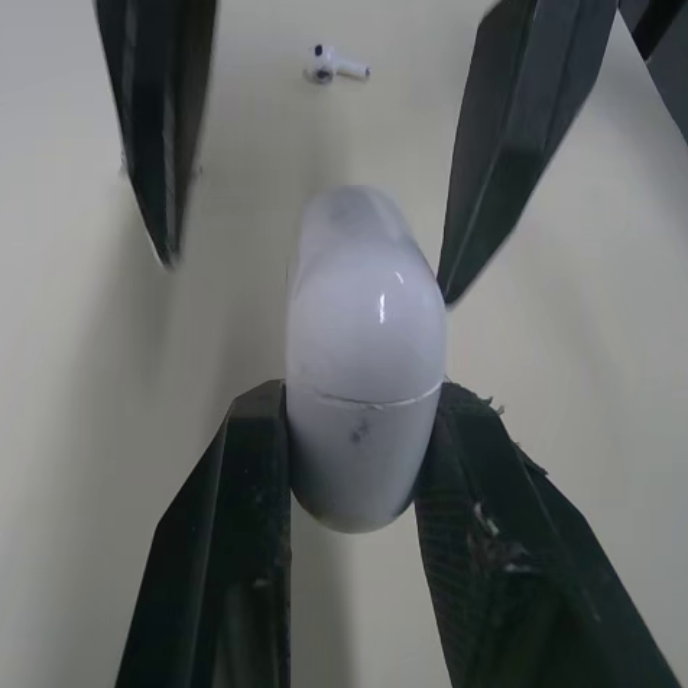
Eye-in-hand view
Give me the width of the small glossy white earbud case located at 363,376, please.
0.019 m
What would the small glossy white earbud case located at 363,376 measure tip to tip?
A: 0.024 m
B: 0.107 m
C: 0.224 m
D: 0.051 m
D: 0.051 m
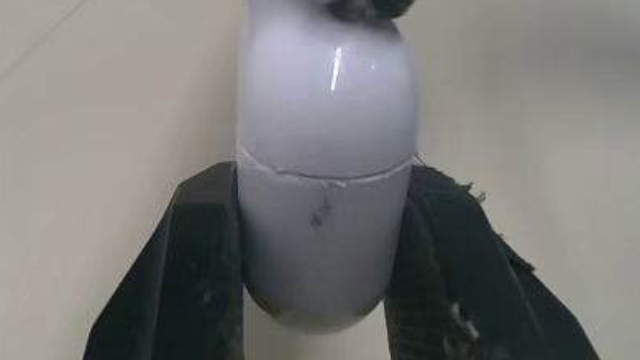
Give me the width of the case located at 322,175, please.
0.020 m
What would the case located at 322,175 measure tip to tip?
A: 0.072 m
B: 0.134 m
C: 0.038 m
D: 0.251 m
C: 0.038 m
